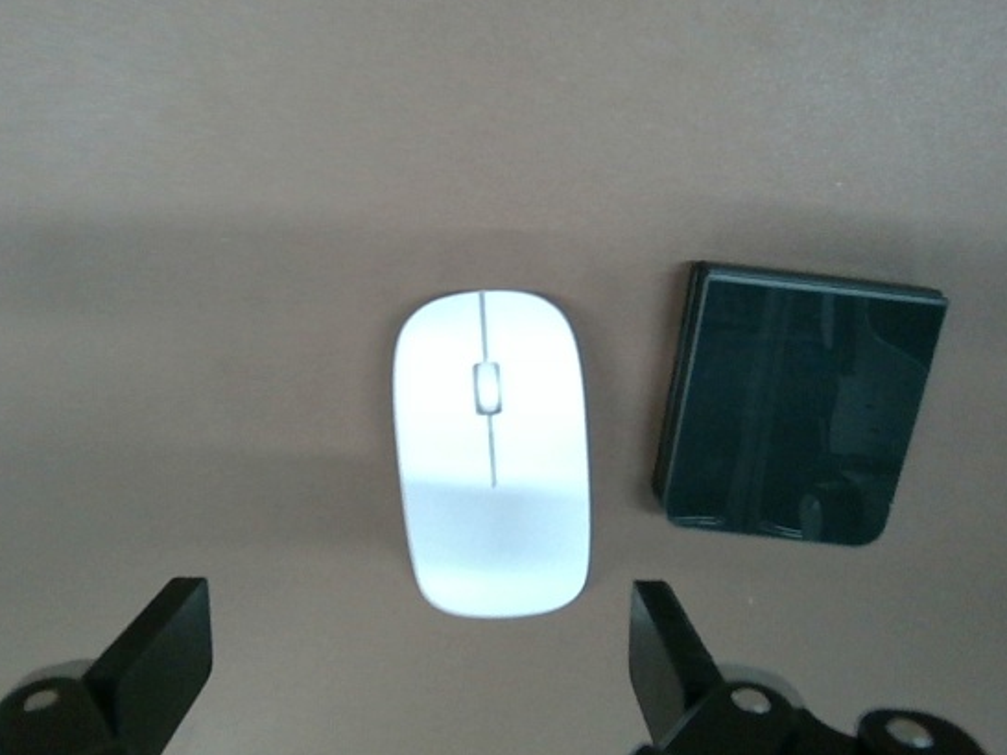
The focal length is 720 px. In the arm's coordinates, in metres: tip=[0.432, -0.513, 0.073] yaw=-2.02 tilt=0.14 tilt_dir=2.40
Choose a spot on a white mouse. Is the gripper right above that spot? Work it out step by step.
White mouse: pixel (491, 453)
Going straight down, the gripper lands at: (439, 505)
Error right in the image: about 0.016 m
Error up in the image: about 0.018 m
Image right, in the arm's axes = (cos(yaw), sin(yaw)) = (cos(-2.02), sin(-2.02)) = (-0.434, -0.901)
Image up, in the arm's axes = (-sin(yaw), cos(yaw)) = (0.901, -0.434)
Move = error right * image right + error up * image up = 0.016 * (-0.434, -0.901) + 0.018 * (0.901, -0.434) = (0.009, -0.022) m
Goal = tip + move = (0.432, -0.513) + (0.009, -0.022) = (0.441, -0.535) m
Length of the move = sqrt(0.009^2 + (-0.022)^2) = 0.024 m
Lined up (within 0.02 m)? 0.024 >= 0.02, so no
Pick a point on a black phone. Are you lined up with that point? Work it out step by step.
Black phone: pixel (799, 401)
Going straight down, the gripper lands at: (439, 505)
Error right in the image: about 0.111 m
Error up in the image: about 0.030 m
Image right, in the arm's axes = (cos(yaw), sin(yaw)) = (cos(-2.02), sin(-2.02)) = (-0.434, -0.901)
Image up, in the arm's axes = (-sin(yaw), cos(yaw)) = (0.901, -0.434)
Move = error right * image right + error up * image up = 0.111 * (-0.434, -0.901) + 0.030 * (0.901, -0.434) = (-0.021, -0.113) m
Goal = tip + move = (0.432, -0.513) + (-0.021, -0.113) = (0.411, -0.626) m
Length of the move = sqrt((-0.021)^2 + (-0.113)^2) = 0.115 m
Lined up (within 0.02 m)? 0.115 >= 0.02, so no
